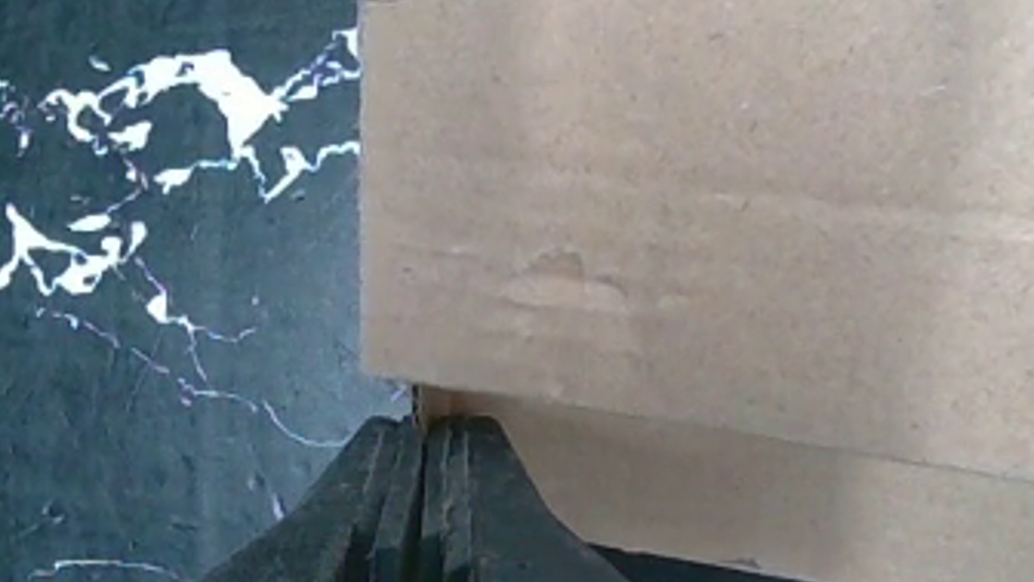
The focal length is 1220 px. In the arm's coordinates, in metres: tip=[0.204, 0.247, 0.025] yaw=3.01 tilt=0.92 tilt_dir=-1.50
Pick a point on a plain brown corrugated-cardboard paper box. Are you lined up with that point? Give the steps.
Plain brown corrugated-cardboard paper box: pixel (924, 47)
Spot straight below the gripper: (425, 440)
Error right in the image ≈ 0.055 m
Error up in the image ≈ 0.040 m
Image right, in the arm's axes = (cos(yaw), sin(yaw)) = (cos(3.01), sin(3.01)) = (-0.991, 0.131)
Image up, in the arm's axes = (-sin(yaw), cos(yaw)) = (-0.131, -0.991)
Move = error right × image right + error up × image up = 0.055 × (-0.991, 0.131) + 0.040 × (-0.131, -0.991) = (-0.060, -0.032) m
Goal = tip + move = (0.204, 0.247) + (-0.060, -0.032) = (0.144, 0.215) m
Length of the move = √((-0.060)² + (-0.032)²) = 0.068 m
Lined up (within 0.02 m)? 0.068 ≥ 0.02, so no
